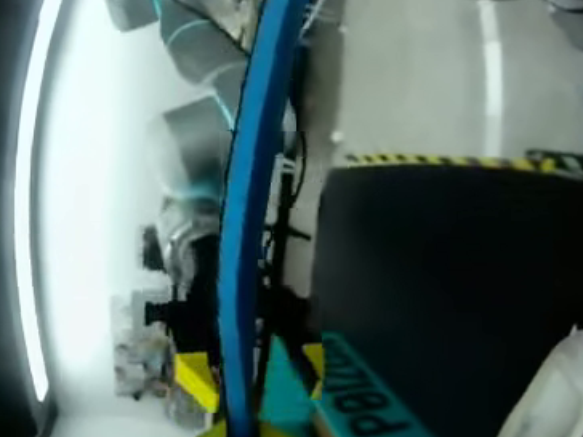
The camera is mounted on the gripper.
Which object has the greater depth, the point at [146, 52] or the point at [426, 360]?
the point at [146, 52]
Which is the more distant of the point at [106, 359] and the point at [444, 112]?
the point at [106, 359]
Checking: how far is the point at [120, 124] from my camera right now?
2.69m
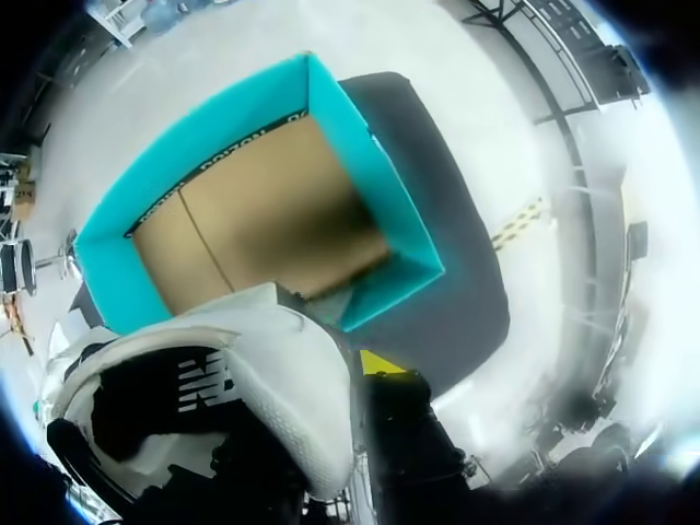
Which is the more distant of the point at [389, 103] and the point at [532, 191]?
the point at [532, 191]
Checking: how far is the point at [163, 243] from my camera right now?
0.31m
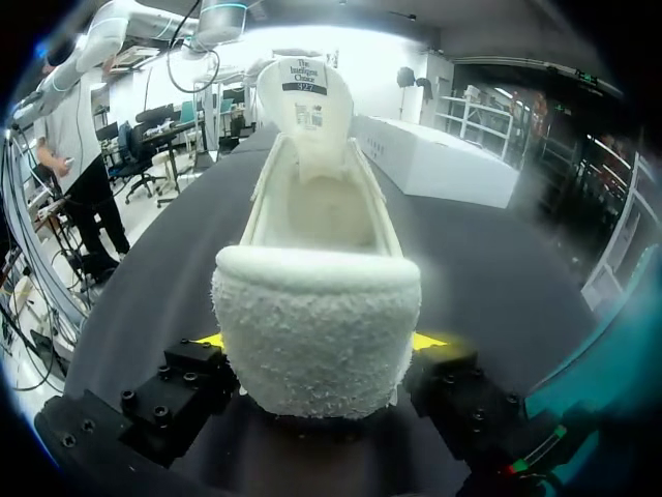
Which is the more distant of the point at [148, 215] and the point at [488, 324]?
the point at [148, 215]
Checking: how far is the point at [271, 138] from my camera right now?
0.66m
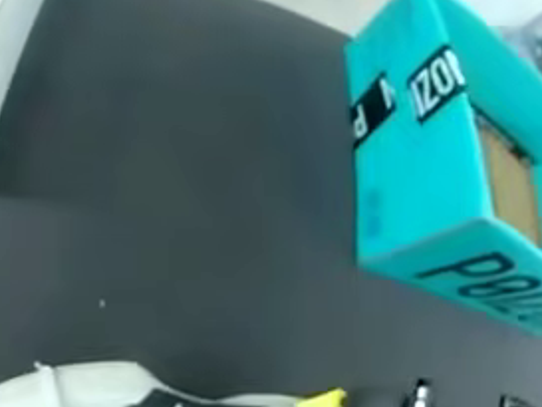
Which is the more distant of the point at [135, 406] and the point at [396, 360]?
the point at [396, 360]
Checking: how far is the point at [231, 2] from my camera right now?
0.46m
